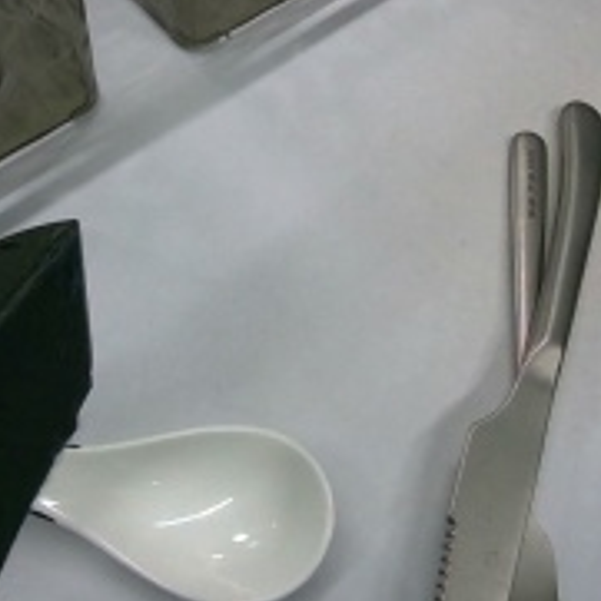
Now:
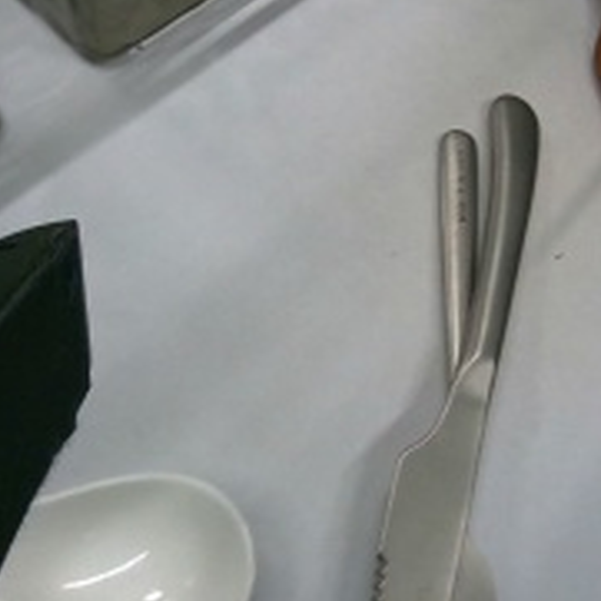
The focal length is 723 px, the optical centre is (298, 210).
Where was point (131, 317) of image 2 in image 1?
[215, 283]
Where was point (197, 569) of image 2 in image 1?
[272, 521]
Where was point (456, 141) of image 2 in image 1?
[526, 141]
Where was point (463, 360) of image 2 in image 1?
[530, 345]
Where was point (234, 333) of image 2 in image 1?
[311, 306]
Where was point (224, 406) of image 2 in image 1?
[300, 372]
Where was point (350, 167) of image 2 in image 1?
[424, 159]
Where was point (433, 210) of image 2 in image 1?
[503, 205]
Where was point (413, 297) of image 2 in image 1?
[482, 284]
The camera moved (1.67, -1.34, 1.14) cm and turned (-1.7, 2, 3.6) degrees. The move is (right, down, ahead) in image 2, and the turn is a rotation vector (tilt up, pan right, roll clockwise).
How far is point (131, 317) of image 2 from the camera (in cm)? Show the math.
Same point in image 1: (215, 283)
Lens distortion: small
Without the rotation = (215, 283) rotated by (1.7, -2, -3.6) degrees = (194, 268)
Parallax in x = 194 - 131 = 63 px
Pixels from centre = 194 - 298 = -104 px
Depth = (focal length * move right - pixels from centre * move ahead) / parallax = (723 * 1.67 - (-104) * 1.14) / 63 = (1207.41 - (-118.56)) / 63 = 1325.97 / 63 = 21.0 cm
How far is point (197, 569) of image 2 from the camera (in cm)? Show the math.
Same point in image 1: (272, 521)
Lens distortion: small
Without the rotation = (272, 521) rotated by (1.7, -2, -3.6) degrees = (266, 498)
Parallax in y = 498 - 569 = -71 px
Pixels from centre = 498 - 210 = 288 px
Depth = (focal length * move down - pixels from centre * move ahead) / parallax = (723 * (-1.34) - 288 * 1.14) / (-71) = (-968.82 - 328.32) / (-71) = -1297.14 / (-71) = 18.3 cm
